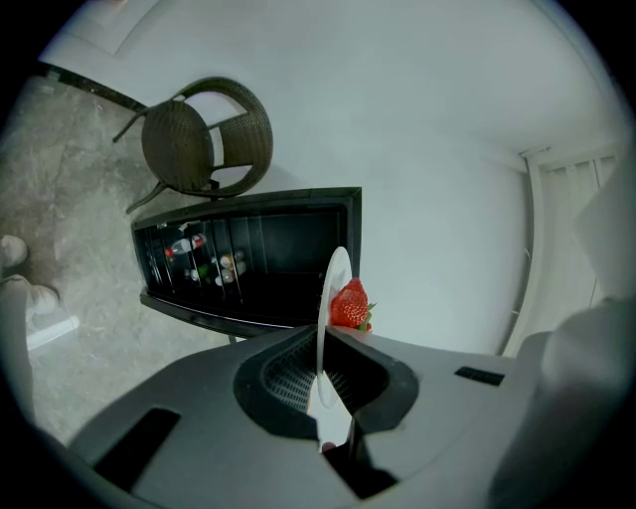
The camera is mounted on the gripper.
(1) i need the depth for point (310, 249)
Use millimeters. Leave out the unit.
Solution: 661
(2) Which is the far one, point (417, 219) or point (231, 169)?
Solution: point (417, 219)
(3) How far is point (432, 272) located from point (353, 183), in millimeters? Leave out the unit.
Solution: 786
(4) Which one is closer to the lens, point (272, 194) or point (432, 272), in this image?
Solution: point (272, 194)
(5) Tell me the distance between the camera and point (353, 183). Use millimeters. Leave out the unit.
Solution: 841
(6) How far is point (347, 230) from where the picture was taken, in millimeters? Leave out the unit.
Solution: 335
